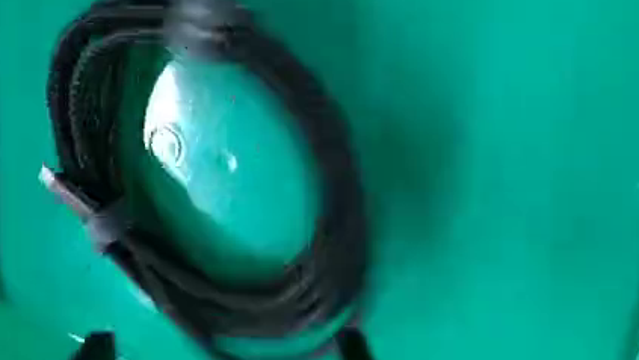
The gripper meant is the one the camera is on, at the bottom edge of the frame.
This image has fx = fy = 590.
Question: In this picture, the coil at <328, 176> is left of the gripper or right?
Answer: Right.

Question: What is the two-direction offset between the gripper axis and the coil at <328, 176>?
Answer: Right by 2.8 cm, up by 4.3 cm.

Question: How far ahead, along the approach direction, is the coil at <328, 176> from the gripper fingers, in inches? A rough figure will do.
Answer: 1 inch.

